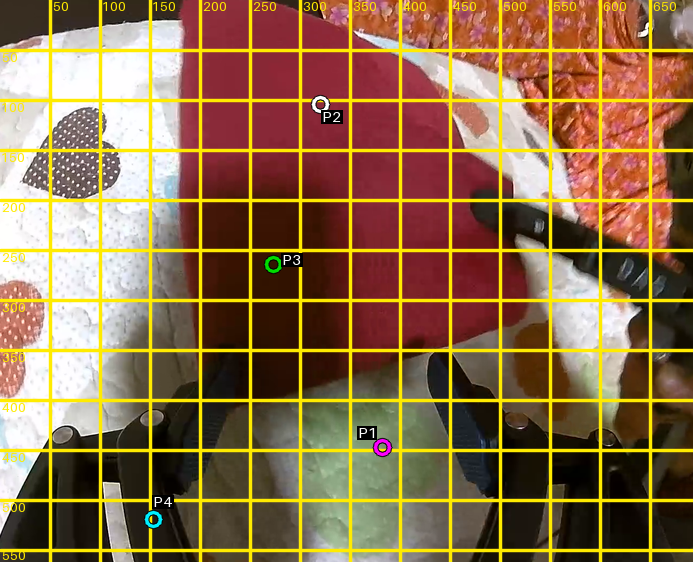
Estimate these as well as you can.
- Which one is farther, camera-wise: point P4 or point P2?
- Point P2.
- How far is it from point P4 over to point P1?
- 13.8 cm.
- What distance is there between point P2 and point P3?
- 8.7 cm.
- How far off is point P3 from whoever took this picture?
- 13.6 cm.
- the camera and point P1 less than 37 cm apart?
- Yep.
